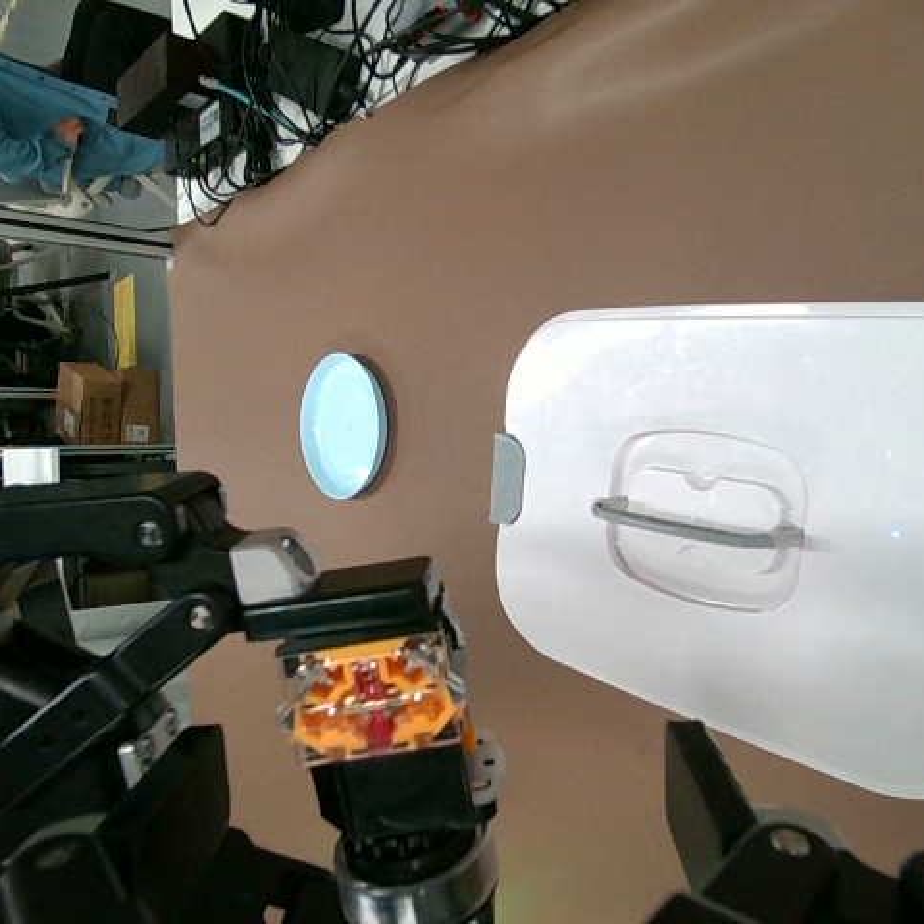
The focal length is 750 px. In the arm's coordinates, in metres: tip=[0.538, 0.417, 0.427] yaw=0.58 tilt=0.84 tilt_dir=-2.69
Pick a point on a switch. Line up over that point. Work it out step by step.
Switch: at (372, 707)
Spot straight below the gripper: (446, 736)
Gap right in the image ≈ -0.001 m
Gap up in the image ≈ 0.011 m
Image right, in the arm's axes = (cos(yaw), sin(yaw)) = (cos(0.58), sin(0.58)) = (0.836, 0.548)
Image up, in the arm's axes = (-sin(yaw), cos(yaw)) = (-0.548, 0.836)
Move = gap right × image right + gap up × image up = -0.001 × (0.836, 0.548) + 0.011 × (-0.548, 0.836) = (-0.007, 0.009) m
New position = tip + move = (0.538, 0.417) + (-0.007, 0.009) = (0.531, 0.426) m
Distance to move = √((-0.007)² + 0.009²) = 0.011 m
Lined up before the move (within 0.02 m)? 0.011 < 0.02, so yes
